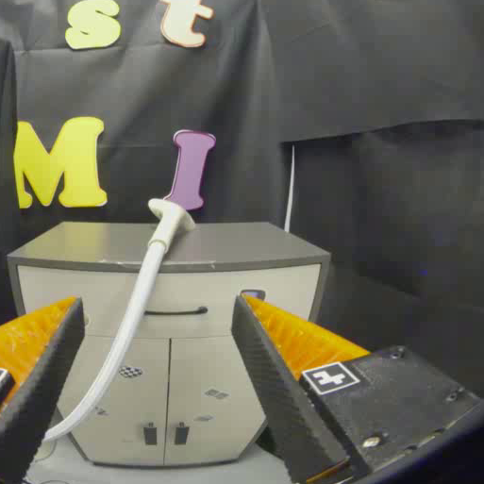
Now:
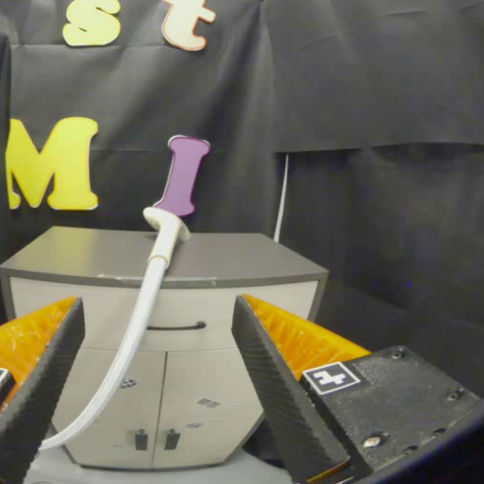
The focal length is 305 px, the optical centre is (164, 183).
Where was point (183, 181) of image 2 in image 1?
[190, 175]
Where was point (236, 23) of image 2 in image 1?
[234, 18]
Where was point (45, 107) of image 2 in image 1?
[52, 108]
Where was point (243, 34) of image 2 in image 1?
[242, 28]
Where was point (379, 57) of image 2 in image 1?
[372, 41]
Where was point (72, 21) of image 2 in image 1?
[73, 25]
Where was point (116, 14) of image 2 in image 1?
[115, 16]
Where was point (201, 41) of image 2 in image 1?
[200, 37]
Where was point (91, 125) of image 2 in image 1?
[98, 124]
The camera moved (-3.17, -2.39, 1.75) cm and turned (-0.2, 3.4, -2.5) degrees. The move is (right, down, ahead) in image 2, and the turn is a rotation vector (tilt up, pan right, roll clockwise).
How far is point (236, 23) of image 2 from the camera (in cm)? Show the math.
Same point in image 1: (234, 18)
Lens distortion: too large to triangulate
Depth ≈ 100.1 cm
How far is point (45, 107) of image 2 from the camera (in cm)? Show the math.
Same point in image 1: (52, 108)
Lens distortion: too large to triangulate
Depth ≈ 90.1 cm
